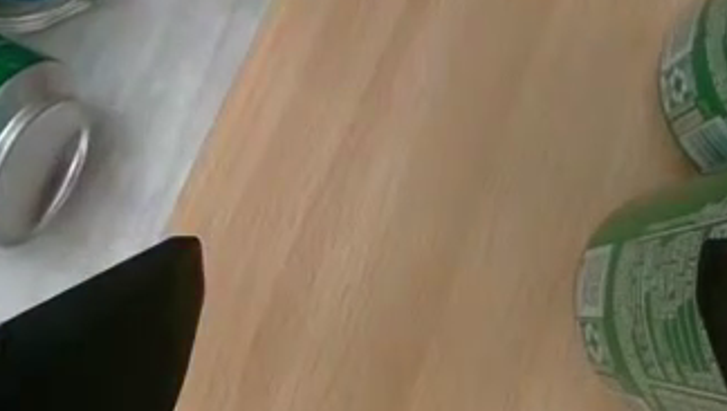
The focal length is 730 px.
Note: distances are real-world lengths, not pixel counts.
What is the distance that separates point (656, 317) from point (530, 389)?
0.181 ft

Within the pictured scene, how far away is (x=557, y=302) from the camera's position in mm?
193

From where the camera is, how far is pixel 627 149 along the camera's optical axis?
19.9cm

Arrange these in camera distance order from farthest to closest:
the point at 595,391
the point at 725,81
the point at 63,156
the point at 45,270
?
the point at 45,270
the point at 63,156
the point at 595,391
the point at 725,81

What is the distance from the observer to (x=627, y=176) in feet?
0.65

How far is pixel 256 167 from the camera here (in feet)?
0.65

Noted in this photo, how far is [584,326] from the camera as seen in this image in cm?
18.5

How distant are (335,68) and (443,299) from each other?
0.228 feet

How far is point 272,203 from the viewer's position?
19.5 centimetres

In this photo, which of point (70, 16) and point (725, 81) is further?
point (70, 16)

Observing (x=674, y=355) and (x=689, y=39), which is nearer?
(x=674, y=355)

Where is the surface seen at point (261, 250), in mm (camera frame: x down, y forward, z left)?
(11, 193, 27)

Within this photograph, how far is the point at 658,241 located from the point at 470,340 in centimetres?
6.1

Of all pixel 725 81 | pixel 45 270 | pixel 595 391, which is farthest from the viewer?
pixel 45 270

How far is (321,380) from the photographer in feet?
0.62

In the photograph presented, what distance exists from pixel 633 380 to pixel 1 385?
133mm

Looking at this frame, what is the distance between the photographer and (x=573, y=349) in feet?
0.63

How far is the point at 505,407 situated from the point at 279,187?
0.08 m

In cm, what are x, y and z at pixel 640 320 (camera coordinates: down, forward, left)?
(2.3, 15.0, -5.7)

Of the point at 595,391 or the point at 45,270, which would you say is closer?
the point at 595,391

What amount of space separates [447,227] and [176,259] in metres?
0.11

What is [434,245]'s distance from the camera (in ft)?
0.64

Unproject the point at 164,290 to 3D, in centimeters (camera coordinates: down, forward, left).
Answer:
(1.0, 9.2, 2.5)
